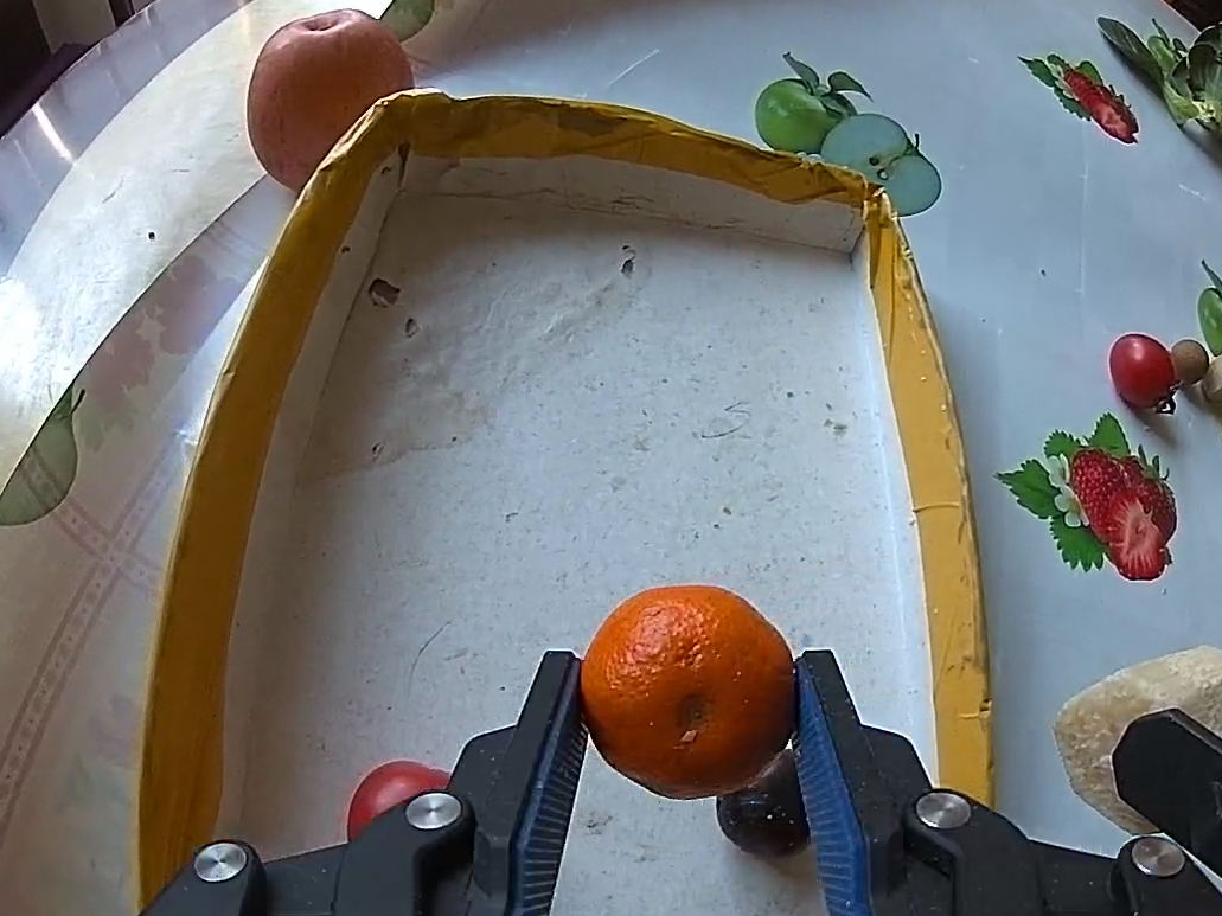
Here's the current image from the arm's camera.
Operator: If the small orange @ (x=685, y=671) were nudged slightly to the left from the camera's view, would the small orange @ (x=685, y=671) and the small red fruit @ (x=1139, y=360) end up further apart or closer together?
Robot: further apart
Operator: Reading the photo as a north-up map, which of the small red fruit @ (x=1139, y=360) or the small orange @ (x=685, y=671) would you reach first when walking in from its northern edge?
Robot: the small red fruit
Operator: Quick one: tapping the small orange @ (x=685, y=671) to move it farther from the small red fruit @ (x=1139, y=360). right or left side, as seen in the image?
Robot: right
Operator: Would the camera flash's light be weaker by the time it reached the small red fruit @ (x=1139, y=360) than at the small orange @ (x=685, y=671)?
Robot: yes
Operator: If the screen darkens row by row starting at the bottom, which of the small orange @ (x=685, y=671) or the small red fruit @ (x=1139, y=360) goes dark first?
Robot: the small orange
